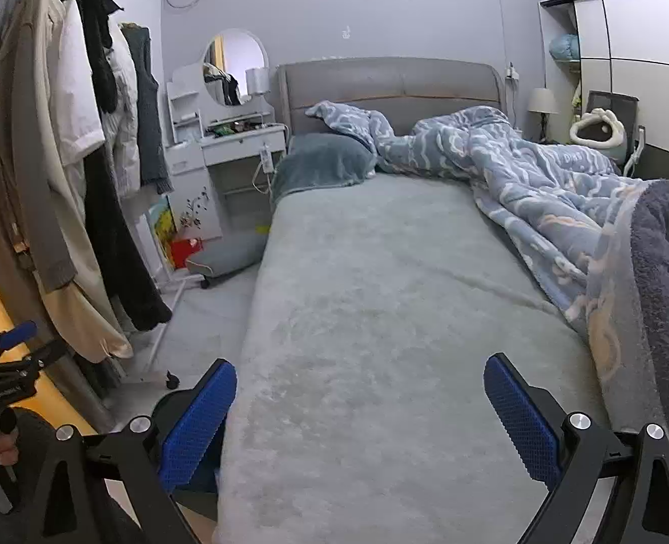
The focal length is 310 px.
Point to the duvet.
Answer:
(551, 181)

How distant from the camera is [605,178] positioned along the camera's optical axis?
67.8 cm

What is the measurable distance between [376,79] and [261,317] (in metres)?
1.752

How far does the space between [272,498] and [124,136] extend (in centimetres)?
115.6

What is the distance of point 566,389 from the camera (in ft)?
0.807

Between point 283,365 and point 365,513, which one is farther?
point 283,365

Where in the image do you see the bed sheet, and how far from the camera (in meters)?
(360, 312), 0.438 meters

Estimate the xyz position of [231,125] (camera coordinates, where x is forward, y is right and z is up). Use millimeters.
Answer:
(1648, -637, 877)

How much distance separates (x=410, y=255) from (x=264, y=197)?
63.26 inches

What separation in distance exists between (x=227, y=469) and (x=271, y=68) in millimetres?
2063

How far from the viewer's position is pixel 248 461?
0.251 m

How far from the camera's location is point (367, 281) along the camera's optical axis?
50.6 centimetres

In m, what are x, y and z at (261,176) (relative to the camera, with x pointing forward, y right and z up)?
(1.701, -0.431, 0.548)

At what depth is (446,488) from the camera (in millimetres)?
196

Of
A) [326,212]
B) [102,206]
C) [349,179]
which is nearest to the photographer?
[102,206]

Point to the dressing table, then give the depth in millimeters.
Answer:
(229, 151), 1591 millimeters

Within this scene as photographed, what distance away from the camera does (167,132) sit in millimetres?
1646

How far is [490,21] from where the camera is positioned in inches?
61.06

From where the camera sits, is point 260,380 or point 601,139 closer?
point 260,380

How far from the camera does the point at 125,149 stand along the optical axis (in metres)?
0.864
